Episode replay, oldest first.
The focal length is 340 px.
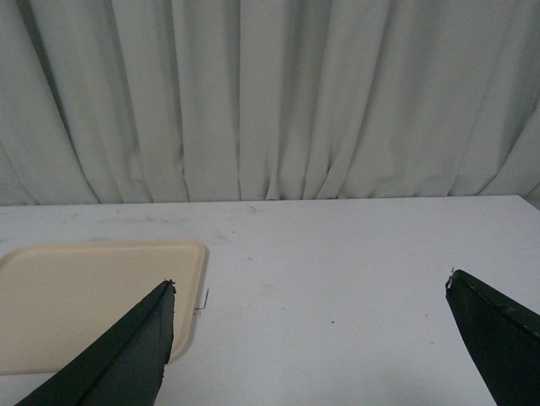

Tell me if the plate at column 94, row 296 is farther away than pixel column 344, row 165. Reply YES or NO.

NO.

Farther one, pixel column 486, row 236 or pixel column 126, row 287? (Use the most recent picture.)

Pixel column 486, row 236.

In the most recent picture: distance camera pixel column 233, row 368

365 millimetres.

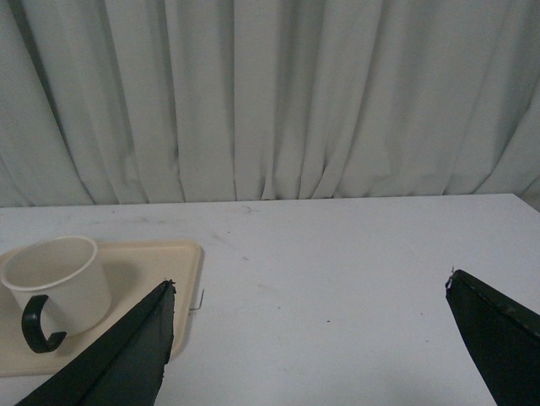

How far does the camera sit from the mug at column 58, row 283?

344 millimetres.

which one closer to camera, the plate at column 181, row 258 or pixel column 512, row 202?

The plate at column 181, row 258.

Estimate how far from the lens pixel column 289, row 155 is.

613 millimetres.

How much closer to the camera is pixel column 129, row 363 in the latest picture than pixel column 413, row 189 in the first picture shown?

598 millimetres.

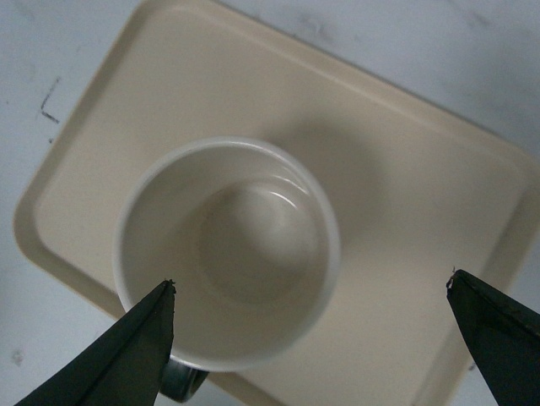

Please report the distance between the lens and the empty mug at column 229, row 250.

219 millimetres.

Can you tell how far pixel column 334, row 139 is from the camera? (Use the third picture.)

218 millimetres.

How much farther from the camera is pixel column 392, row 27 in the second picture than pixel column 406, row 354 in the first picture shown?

109 millimetres.

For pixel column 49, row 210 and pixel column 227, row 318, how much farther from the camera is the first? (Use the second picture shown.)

223 millimetres.

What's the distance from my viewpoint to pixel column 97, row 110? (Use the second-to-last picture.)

522 millimetres.

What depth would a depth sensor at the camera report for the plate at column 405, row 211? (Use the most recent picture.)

208 millimetres.

